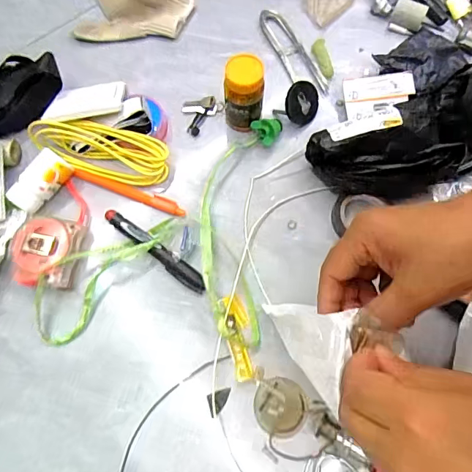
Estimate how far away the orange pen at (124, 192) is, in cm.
46.7
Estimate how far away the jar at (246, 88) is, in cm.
46.8
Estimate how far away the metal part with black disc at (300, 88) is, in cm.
52.8
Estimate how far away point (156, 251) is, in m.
0.43
